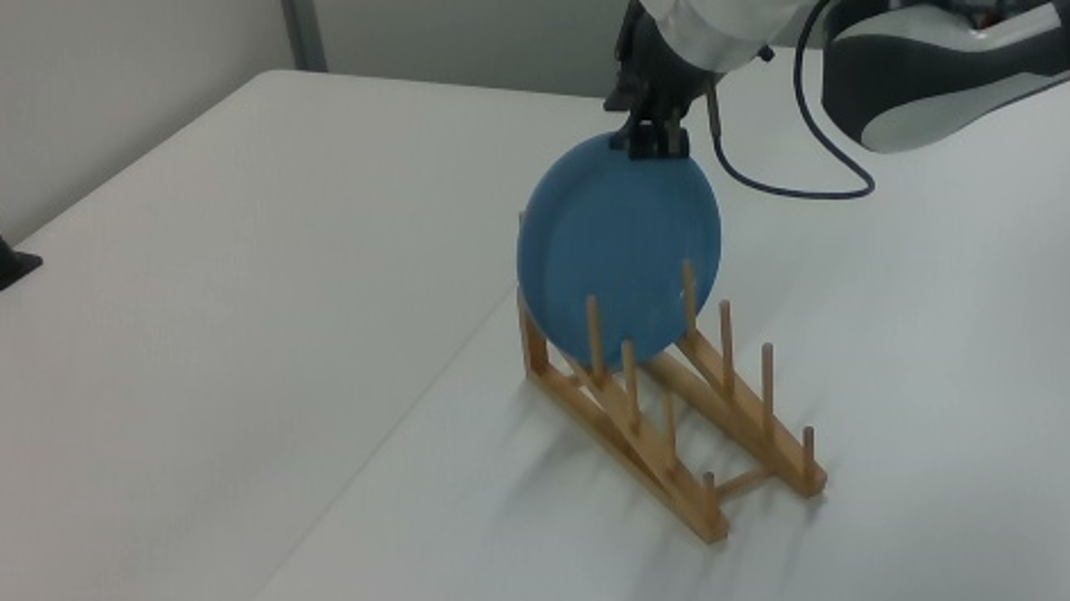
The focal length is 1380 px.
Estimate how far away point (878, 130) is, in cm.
88.1
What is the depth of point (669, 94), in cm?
101.6
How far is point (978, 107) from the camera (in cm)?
87.6
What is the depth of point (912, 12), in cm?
85.8
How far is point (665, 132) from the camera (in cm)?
104.5
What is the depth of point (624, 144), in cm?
111.4
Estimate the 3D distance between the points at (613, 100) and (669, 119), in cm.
11.0
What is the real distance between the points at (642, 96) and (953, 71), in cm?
27.6
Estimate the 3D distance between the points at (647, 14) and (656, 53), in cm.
3.0
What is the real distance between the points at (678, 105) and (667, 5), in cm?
11.0
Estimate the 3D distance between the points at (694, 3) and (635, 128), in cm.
18.5
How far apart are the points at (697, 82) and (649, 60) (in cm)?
3.8
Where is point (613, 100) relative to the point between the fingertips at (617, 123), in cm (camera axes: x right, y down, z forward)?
-0.4, -1.6, -1.0
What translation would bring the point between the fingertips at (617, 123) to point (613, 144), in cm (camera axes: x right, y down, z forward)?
-0.4, 2.0, -1.4
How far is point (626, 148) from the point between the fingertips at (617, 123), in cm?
2.9
